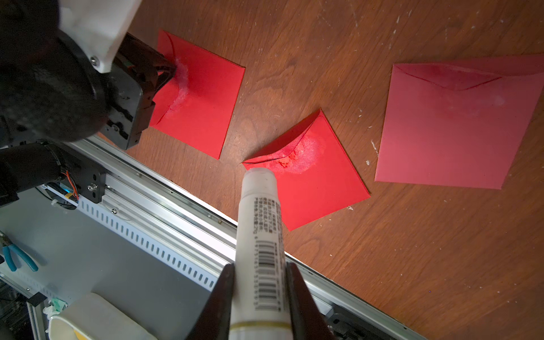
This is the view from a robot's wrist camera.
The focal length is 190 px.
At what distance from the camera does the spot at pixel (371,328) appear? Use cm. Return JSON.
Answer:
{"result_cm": 28.1}
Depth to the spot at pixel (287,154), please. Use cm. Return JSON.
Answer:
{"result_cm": 21.7}
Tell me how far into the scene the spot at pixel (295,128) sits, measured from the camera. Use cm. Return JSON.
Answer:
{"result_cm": 20.4}
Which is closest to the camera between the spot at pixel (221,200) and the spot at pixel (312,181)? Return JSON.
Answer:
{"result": "spot at pixel (312,181)"}
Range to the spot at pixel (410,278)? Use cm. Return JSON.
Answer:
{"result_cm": 23.5}
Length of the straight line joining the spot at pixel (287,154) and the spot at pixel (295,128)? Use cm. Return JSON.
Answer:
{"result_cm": 2.9}
